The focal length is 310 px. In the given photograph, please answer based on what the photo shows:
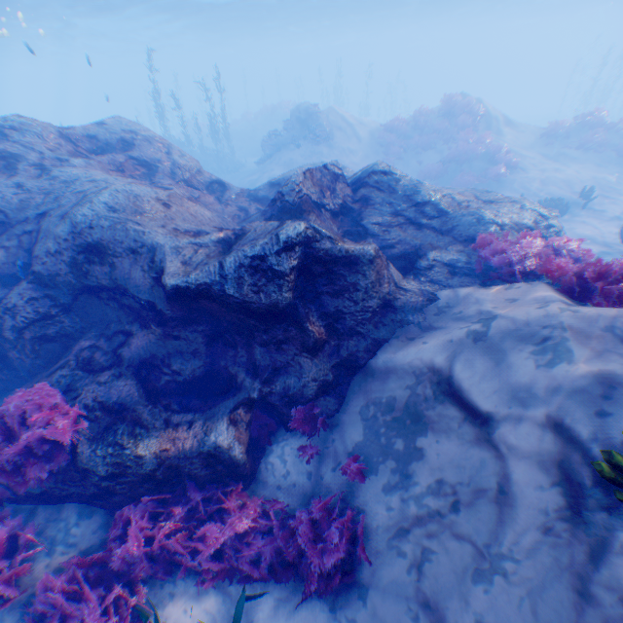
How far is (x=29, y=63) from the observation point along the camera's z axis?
54.6 metres

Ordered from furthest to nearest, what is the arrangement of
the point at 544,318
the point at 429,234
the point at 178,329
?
the point at 429,234, the point at 178,329, the point at 544,318

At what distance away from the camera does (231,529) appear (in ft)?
15.3

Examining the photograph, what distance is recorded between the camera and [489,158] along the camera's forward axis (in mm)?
18641

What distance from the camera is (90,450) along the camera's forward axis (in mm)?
4492

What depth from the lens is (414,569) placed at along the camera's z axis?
12.6 ft

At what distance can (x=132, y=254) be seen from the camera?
5684 millimetres

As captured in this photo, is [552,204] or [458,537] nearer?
[458,537]

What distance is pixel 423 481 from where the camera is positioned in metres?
4.12

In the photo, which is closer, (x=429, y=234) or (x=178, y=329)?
(x=178, y=329)

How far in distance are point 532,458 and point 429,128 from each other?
919 inches

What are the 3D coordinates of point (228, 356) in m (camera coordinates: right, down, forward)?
(-1.58, 0.86, 5.90)

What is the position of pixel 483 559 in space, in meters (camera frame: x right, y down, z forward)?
(1.90, 2.75, 3.45)

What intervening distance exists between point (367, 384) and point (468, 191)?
274 inches

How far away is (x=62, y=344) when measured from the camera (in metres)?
6.12

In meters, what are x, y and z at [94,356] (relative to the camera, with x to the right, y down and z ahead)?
(-4.03, 0.84, 5.79)

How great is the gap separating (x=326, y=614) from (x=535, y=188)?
2021cm

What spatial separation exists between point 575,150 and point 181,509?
2561 centimetres

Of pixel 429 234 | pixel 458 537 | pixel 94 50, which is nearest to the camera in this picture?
pixel 458 537

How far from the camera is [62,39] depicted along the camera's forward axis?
38.2 m

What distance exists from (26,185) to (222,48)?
67.3 meters

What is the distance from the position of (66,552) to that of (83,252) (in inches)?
190

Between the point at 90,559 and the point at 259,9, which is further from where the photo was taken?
the point at 259,9
